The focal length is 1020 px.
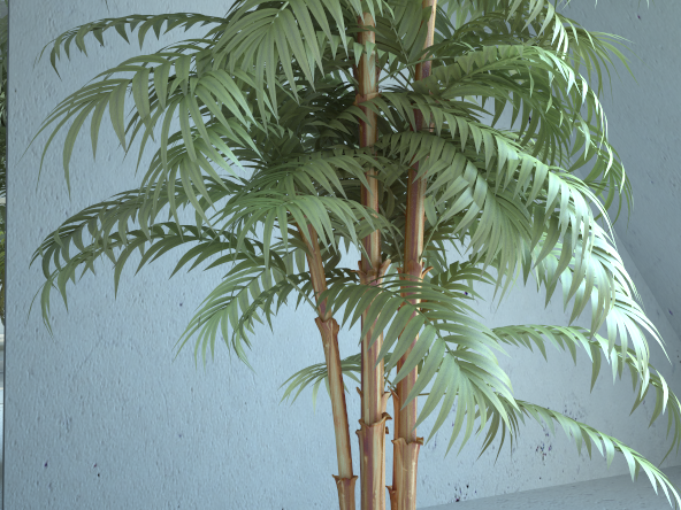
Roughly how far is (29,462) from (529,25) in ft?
5.33

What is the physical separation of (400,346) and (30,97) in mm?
1387

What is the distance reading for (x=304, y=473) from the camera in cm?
260

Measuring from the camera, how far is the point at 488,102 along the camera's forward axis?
280 cm

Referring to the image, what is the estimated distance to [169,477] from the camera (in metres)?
2.46

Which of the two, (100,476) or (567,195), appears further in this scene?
(100,476)

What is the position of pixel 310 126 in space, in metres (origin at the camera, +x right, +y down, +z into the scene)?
(-0.04, -0.19, 1.52)

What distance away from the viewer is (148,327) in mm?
2430

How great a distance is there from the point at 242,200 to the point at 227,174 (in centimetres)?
128

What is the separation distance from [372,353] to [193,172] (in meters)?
0.45

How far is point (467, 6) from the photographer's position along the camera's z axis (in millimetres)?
1712

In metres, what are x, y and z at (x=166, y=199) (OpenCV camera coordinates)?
(-0.22, -0.07, 1.32)

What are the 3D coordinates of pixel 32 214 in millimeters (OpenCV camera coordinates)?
(-673, -93, 2312)

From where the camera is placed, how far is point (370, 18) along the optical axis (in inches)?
55.3

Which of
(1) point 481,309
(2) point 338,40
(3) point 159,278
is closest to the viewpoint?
(2) point 338,40

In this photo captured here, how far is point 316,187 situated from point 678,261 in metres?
1.66

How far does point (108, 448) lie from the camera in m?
2.40

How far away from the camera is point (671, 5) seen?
2.22 metres

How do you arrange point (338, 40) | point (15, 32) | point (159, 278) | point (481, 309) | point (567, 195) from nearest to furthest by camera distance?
point (567, 195) < point (338, 40) < point (15, 32) < point (159, 278) < point (481, 309)

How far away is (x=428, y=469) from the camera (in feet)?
9.03

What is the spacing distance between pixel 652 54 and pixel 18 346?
1596 mm

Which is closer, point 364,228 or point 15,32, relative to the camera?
point 364,228

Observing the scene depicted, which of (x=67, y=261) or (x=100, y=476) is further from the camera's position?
(x=100, y=476)
